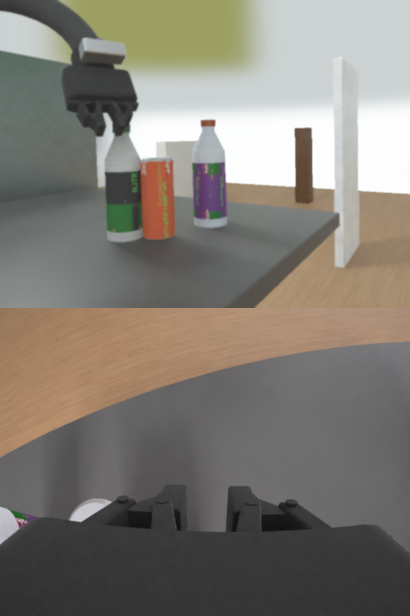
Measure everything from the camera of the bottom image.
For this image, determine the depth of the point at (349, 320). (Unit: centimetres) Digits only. 133.7
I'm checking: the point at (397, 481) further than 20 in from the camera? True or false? false
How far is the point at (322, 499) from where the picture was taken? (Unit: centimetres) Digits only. 28.0
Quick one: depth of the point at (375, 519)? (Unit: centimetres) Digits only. 26.7
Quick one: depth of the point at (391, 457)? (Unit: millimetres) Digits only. 298
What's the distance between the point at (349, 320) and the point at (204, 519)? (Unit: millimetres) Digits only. 1954
